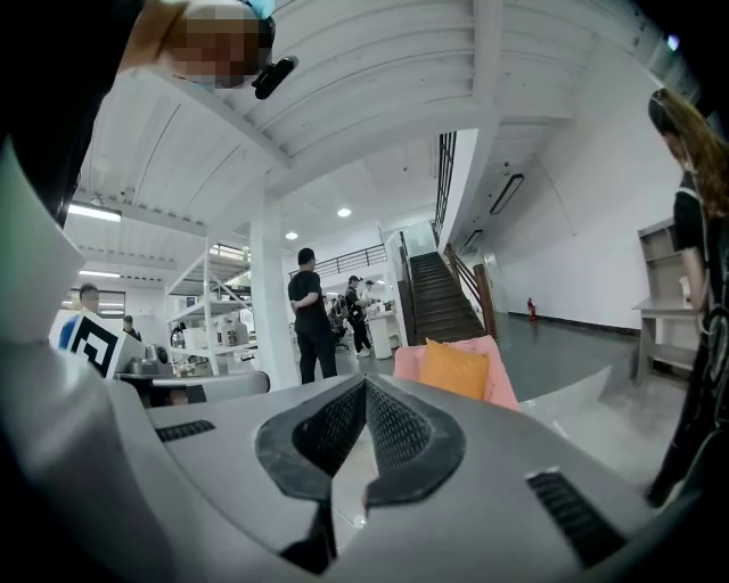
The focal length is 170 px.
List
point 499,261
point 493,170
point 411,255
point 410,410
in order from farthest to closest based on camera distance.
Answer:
point 411,255 → point 499,261 → point 493,170 → point 410,410

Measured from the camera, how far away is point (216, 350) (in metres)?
1.12

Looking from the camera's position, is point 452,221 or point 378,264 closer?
point 452,221

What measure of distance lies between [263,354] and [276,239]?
1161mm

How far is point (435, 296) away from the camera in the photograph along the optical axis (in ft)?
13.03

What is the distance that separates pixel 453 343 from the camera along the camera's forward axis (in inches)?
40.58

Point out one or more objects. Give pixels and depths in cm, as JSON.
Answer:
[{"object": "armchair", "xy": [500, 377], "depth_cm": 69.6}]

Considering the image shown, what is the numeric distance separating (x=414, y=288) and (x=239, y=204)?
13.720 ft

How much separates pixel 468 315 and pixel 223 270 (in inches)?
154.64

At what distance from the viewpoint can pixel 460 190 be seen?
7.657 ft

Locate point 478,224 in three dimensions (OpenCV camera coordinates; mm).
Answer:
(2908, -1702, 3842)

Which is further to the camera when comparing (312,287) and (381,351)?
(381,351)

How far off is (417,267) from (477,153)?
4281 millimetres

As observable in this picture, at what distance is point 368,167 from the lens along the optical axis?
12.618 ft

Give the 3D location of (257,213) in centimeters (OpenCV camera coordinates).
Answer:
(-115.3, -81.9, 156.2)

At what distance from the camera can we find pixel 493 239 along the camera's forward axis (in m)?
3.75

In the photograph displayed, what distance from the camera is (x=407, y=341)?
2904mm

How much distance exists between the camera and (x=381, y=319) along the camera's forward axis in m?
2.85
